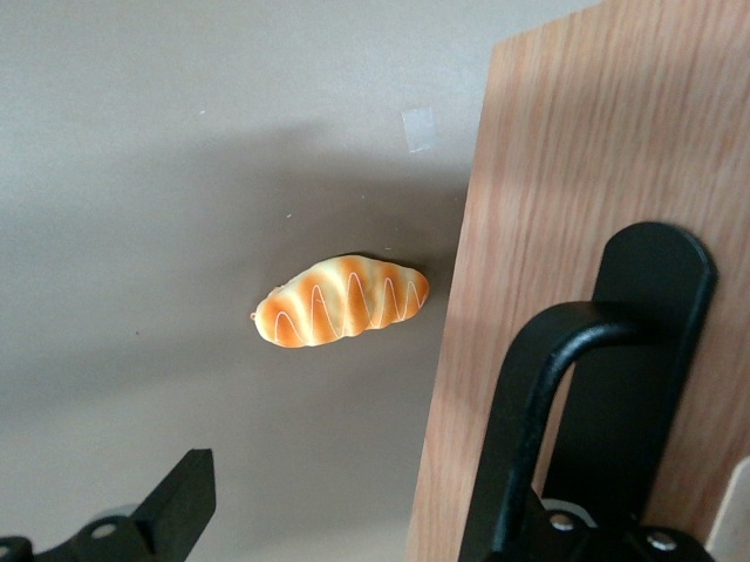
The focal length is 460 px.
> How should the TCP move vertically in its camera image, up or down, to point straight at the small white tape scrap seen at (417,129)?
Up
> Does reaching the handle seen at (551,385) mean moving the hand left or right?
Right
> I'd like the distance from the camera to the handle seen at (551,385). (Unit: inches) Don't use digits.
Four inches
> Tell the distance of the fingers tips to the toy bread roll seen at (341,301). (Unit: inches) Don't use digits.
Seven inches
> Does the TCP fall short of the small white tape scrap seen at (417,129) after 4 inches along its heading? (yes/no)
Yes
